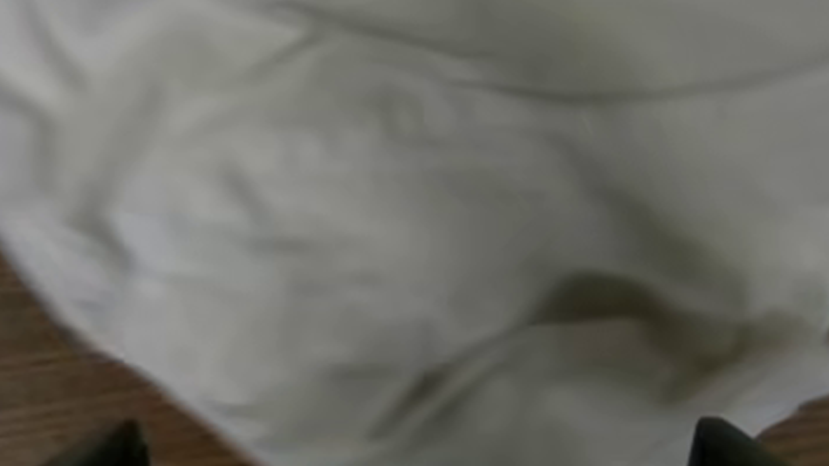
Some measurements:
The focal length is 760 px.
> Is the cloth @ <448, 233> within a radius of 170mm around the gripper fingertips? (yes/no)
Yes.
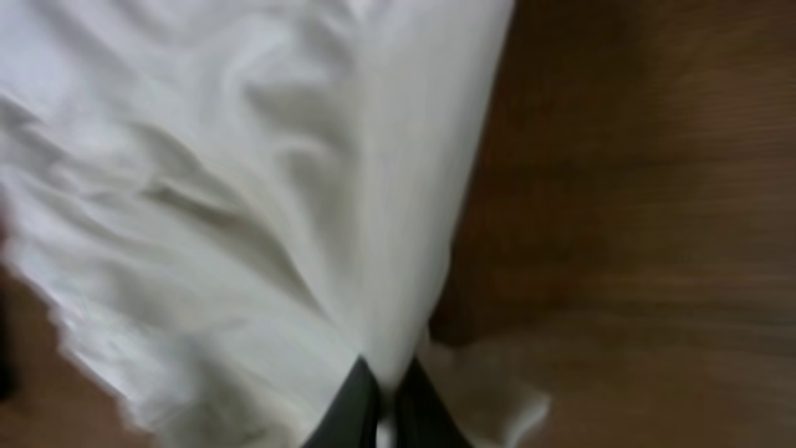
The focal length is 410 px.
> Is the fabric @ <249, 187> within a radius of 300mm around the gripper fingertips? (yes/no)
Yes.
